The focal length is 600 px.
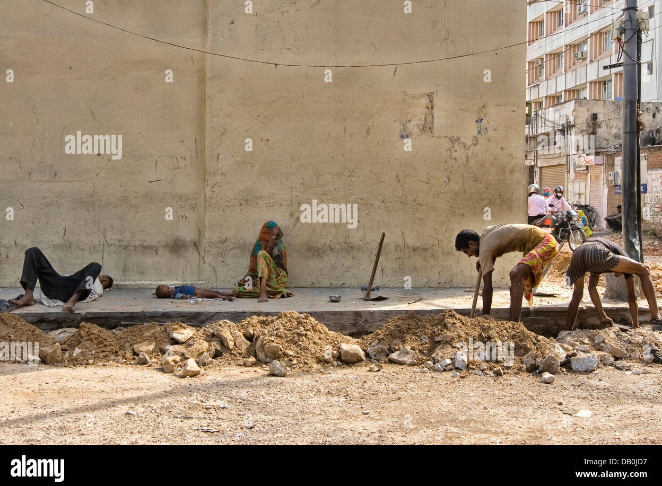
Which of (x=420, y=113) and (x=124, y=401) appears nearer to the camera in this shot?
(x=124, y=401)

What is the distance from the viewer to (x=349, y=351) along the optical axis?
5617 mm

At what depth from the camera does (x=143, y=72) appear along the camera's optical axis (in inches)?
323

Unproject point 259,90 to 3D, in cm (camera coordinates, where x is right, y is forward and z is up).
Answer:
(-98, 816, 209)

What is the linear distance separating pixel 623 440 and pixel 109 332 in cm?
471

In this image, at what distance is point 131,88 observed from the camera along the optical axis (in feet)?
26.9

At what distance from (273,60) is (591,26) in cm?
2913

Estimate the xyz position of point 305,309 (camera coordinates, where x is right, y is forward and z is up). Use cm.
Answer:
(-28, 672, -75)

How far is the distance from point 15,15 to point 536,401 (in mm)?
8089

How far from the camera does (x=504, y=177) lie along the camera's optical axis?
8.44 m

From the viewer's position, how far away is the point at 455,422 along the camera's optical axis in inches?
161

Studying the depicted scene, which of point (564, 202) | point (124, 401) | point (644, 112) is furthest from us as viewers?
point (644, 112)

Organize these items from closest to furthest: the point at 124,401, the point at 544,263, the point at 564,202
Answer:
the point at 124,401 → the point at 544,263 → the point at 564,202

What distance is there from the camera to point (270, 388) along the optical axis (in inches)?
193

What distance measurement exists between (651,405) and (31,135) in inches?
313

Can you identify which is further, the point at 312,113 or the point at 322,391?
the point at 312,113

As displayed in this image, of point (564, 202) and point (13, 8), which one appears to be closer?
point (13, 8)

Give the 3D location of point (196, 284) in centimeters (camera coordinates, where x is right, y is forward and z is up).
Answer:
(-185, 822, -58)

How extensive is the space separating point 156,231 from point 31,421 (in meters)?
4.53

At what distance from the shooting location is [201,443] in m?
3.66

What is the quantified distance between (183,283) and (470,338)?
4308 millimetres

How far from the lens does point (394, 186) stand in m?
8.36

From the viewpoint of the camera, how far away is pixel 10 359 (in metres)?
5.64
